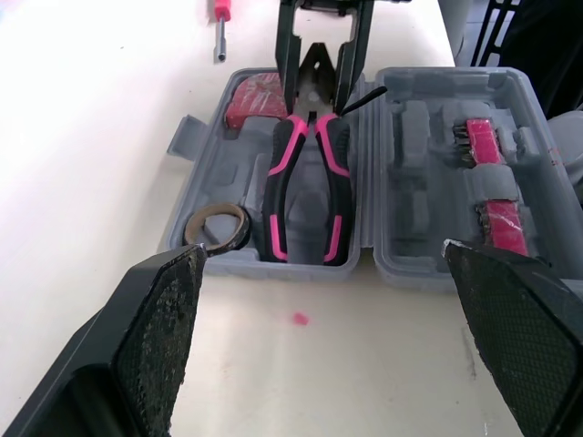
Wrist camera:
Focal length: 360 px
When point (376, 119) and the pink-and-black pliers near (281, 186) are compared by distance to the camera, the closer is the pink-and-black pliers near (281, 186).
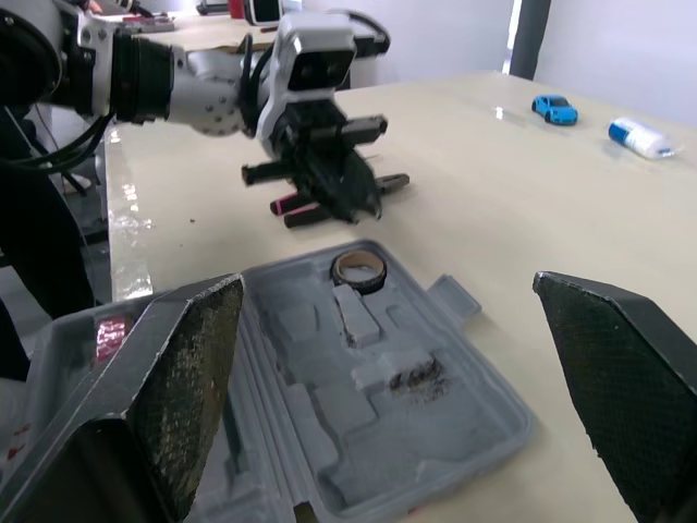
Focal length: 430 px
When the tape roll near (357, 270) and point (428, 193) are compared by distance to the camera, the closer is the tape roll near (357, 270).
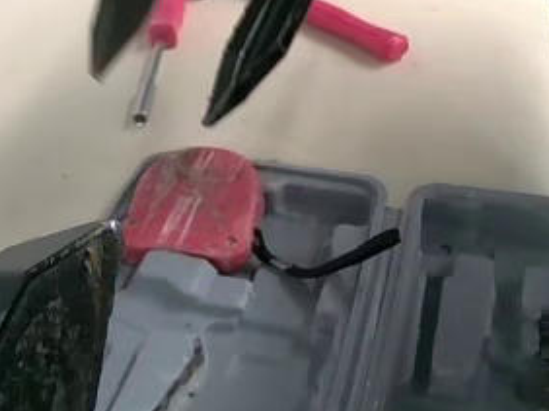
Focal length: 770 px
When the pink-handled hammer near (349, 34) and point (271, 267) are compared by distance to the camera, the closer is point (271, 267).
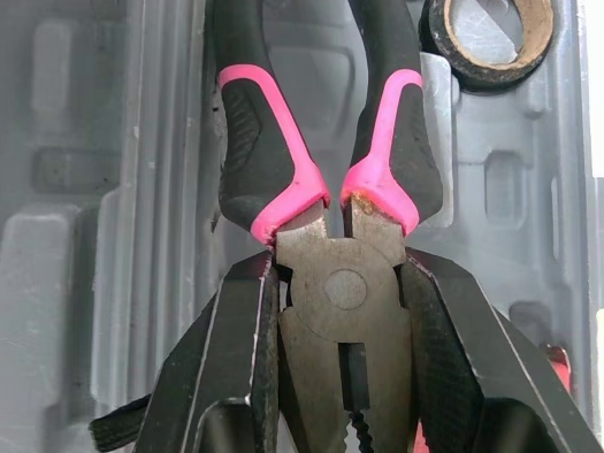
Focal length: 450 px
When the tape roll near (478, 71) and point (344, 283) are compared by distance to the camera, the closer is point (344, 283).
